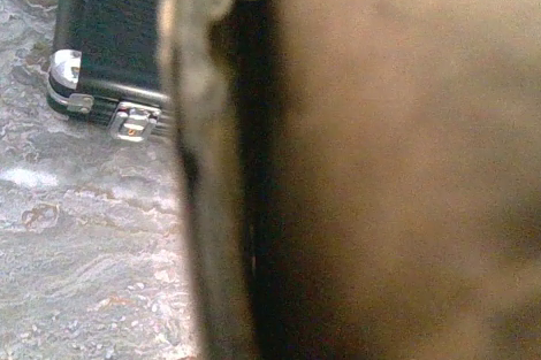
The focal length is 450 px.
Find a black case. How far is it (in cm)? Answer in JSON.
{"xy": [104, 74], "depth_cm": 25.4}
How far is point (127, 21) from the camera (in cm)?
26.9
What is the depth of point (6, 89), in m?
0.288
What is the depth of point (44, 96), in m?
0.298
